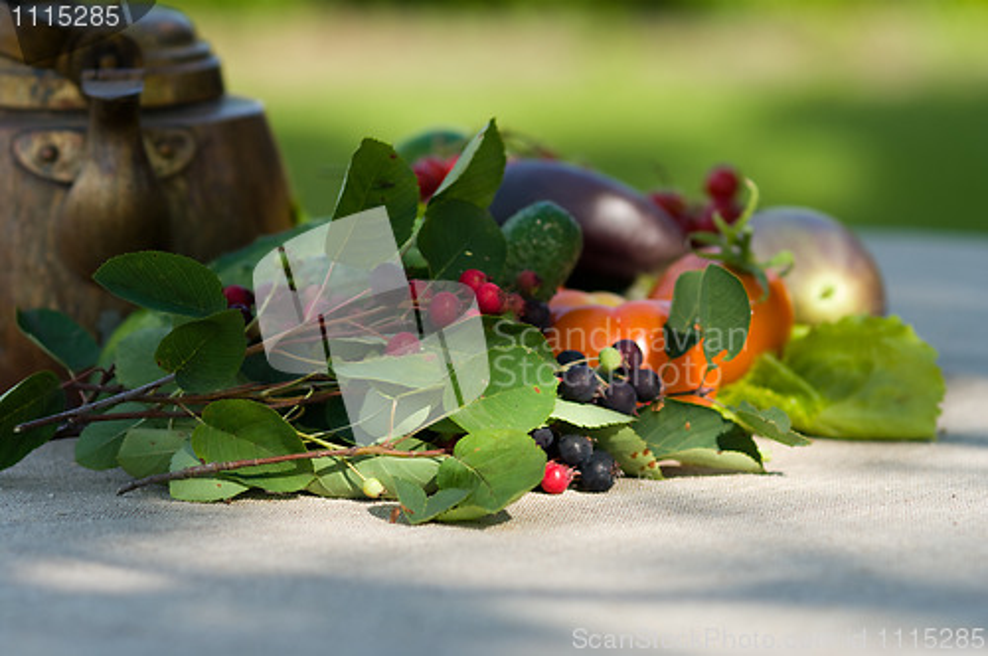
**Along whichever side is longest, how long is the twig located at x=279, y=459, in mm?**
Maybe 134mm.

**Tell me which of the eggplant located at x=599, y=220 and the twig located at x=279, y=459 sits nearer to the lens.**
Going with the twig.

